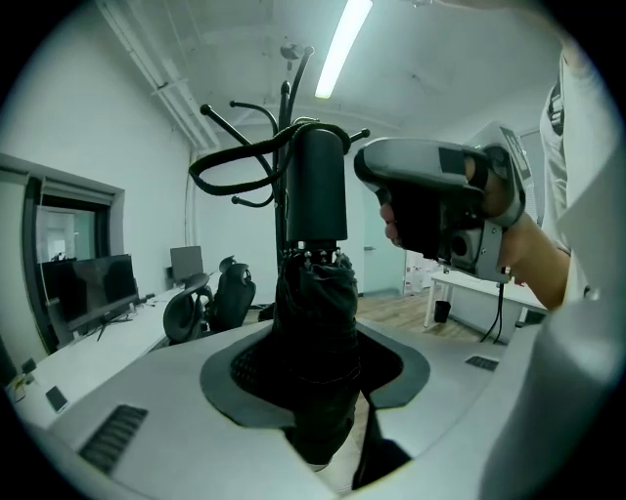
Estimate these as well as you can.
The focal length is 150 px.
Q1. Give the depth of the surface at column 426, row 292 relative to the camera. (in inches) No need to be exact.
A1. Its depth is about 113 inches.

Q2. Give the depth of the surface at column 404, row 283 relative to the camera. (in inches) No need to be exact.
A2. Its depth is about 117 inches.

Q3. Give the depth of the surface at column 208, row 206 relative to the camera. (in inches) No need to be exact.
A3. Its depth is about 87 inches.

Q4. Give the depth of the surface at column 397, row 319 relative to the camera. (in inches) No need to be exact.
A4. Its depth is about 80 inches.

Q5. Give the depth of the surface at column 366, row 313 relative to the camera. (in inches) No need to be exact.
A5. Its depth is about 92 inches.

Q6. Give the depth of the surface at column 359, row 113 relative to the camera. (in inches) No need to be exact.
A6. Its depth is about 87 inches.

